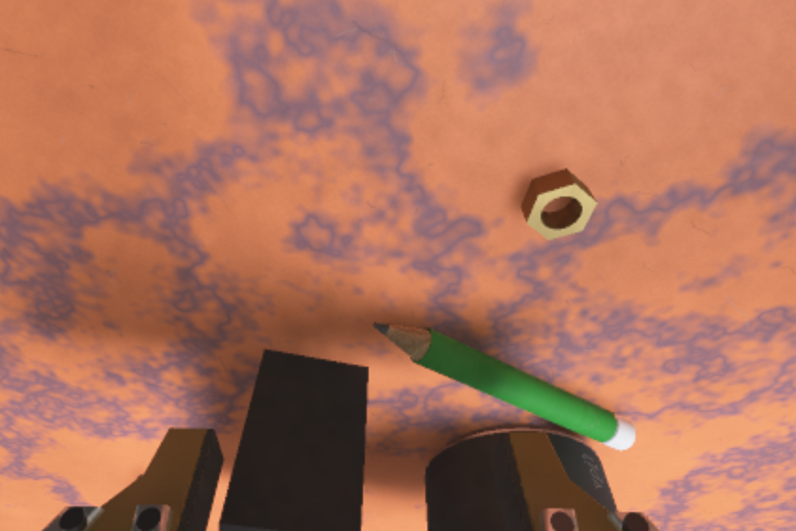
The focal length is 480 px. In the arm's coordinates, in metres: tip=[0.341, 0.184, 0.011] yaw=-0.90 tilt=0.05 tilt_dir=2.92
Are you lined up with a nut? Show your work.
Nut: pixel (564, 216)
Spot straight below the gripper: (364, 342)
Error right in the image ≈ 0.045 m
Error up in the image ≈ 0.051 m
Image right, in the arm's axes = (cos(yaw), sin(yaw)) = (cos(-0.90), sin(-0.90)) = (0.622, -0.783)
Image up, in the arm's axes = (-sin(yaw), cos(yaw)) = (0.783, 0.622)
Move = error right × image right + error up × image up = 0.045 × (0.622, -0.783) + 0.051 × (0.783, 0.622) = (0.068, -0.004) m
New position = tip + move = (0.341, 0.184) + (0.068, -0.004) = (0.409, 0.180) m
Distance to move = √(0.068² + (-0.004)²) = 0.068 m
Lined up (within 0.02 m)? 0.068 ≥ 0.02, so no
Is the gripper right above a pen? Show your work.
Pen: pixel (509, 384)
Spot straight below the gripper: (364, 342)
Error right in the image ≈ 0.042 m
Error up in the image ≈ -0.004 m
Image right, in the arm's axes = (cos(yaw), sin(yaw)) = (cos(-0.90), sin(-0.90)) = (0.622, -0.783)
Image up, in the arm's axes = (-sin(yaw), cos(yaw)) = (0.783, 0.622)
Move = error right × image right + error up × image up = 0.042 × (0.622, -0.783) + (-0.004) × (0.783, 0.622) = (0.023, -0.035) m
New position = tip + move = (0.341, 0.184) + (0.023, -0.035) = (0.364, 0.149) m
Distance to move = √(0.023² + (-0.035)²) = 0.042 m
Lined up (within 0.02 m)? 0.042 ≥ 0.02, so no
